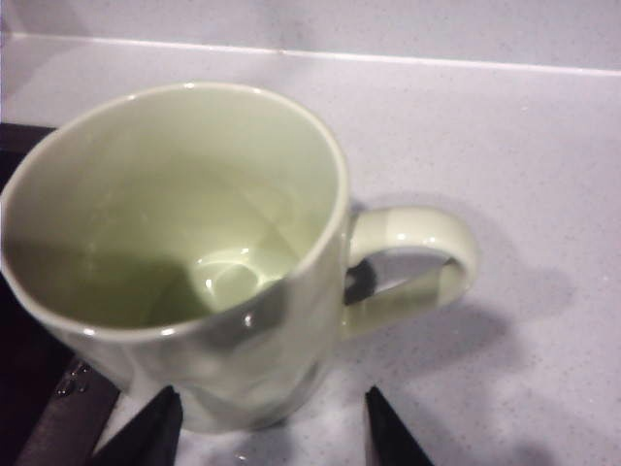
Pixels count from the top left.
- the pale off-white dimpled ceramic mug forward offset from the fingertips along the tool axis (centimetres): 9.1
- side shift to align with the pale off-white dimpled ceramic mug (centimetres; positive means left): +4.8
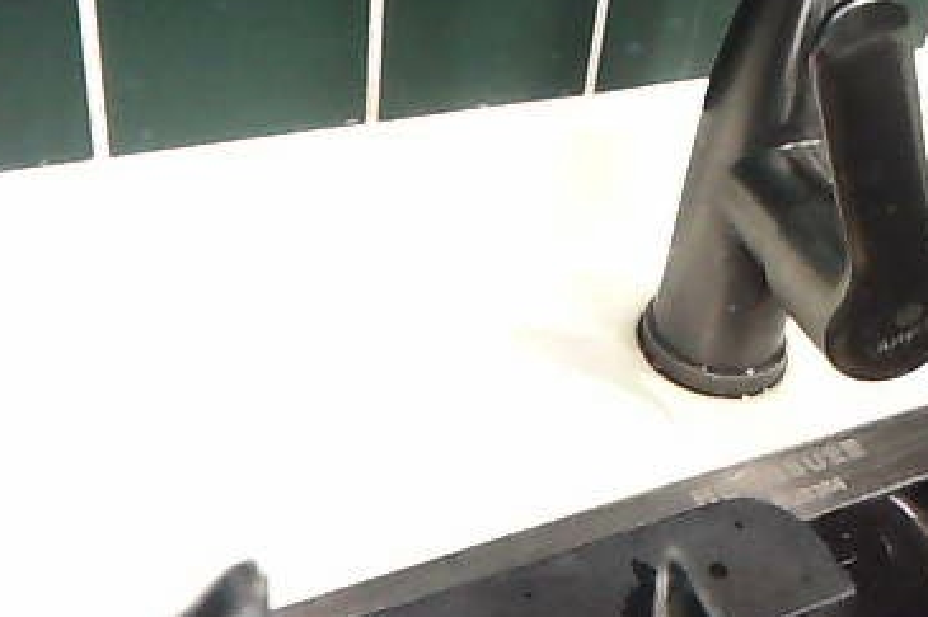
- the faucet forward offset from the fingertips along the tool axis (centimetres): 18.4
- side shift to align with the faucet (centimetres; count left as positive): -6.8
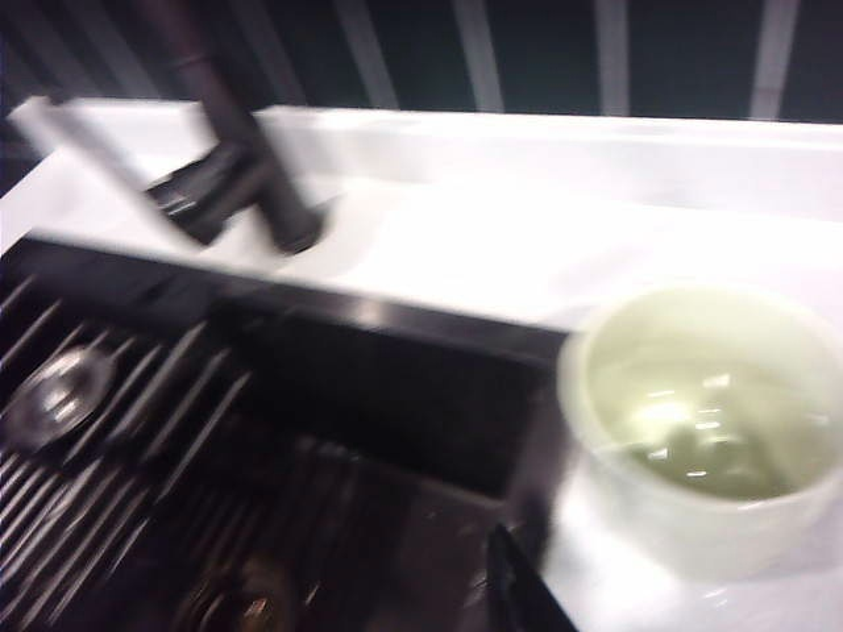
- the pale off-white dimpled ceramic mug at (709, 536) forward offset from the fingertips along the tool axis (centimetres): 7.2
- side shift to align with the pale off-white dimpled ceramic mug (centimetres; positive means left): -10.1
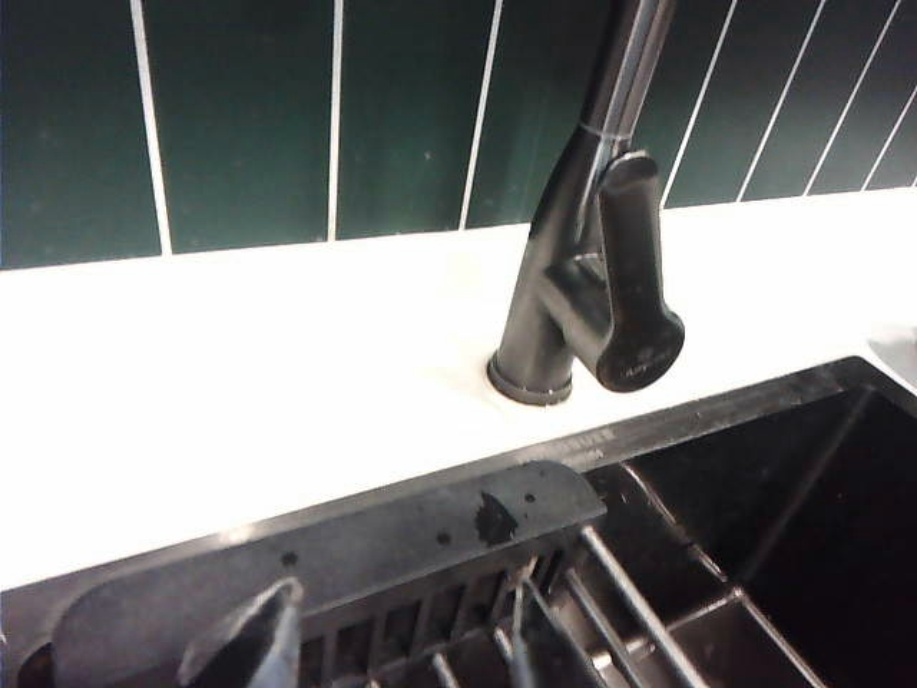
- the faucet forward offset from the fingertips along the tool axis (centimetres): 19.5
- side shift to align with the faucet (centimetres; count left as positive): -5.9
